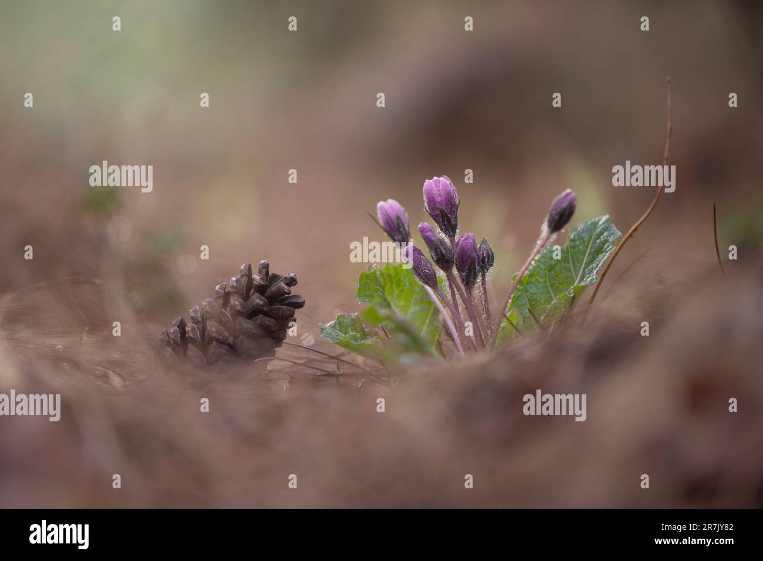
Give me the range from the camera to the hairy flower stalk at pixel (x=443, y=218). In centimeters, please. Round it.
It's 38 cm away.

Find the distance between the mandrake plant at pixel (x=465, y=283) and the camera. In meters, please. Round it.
Its depth is about 0.38 m.

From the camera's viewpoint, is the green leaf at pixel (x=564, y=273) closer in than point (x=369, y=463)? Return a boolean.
false

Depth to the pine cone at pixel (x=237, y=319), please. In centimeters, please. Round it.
Roughly 40 cm.

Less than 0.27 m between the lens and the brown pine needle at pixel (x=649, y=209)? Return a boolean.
false

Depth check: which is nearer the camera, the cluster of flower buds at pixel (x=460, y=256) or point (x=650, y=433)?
Going with point (x=650, y=433).

